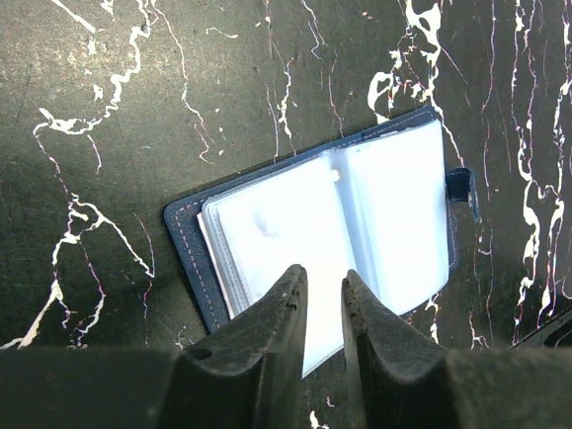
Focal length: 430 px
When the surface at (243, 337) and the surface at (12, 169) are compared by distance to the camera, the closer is the surface at (243, 337).
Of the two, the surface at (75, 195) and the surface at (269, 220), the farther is the surface at (269, 220).
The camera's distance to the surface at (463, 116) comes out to 25.5 cm.
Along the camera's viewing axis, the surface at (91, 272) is 16.1 cm out.
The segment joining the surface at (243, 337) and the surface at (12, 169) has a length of 10.6 cm.
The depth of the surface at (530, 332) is 34.0 cm.
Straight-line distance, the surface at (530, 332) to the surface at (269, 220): 28.3 cm.
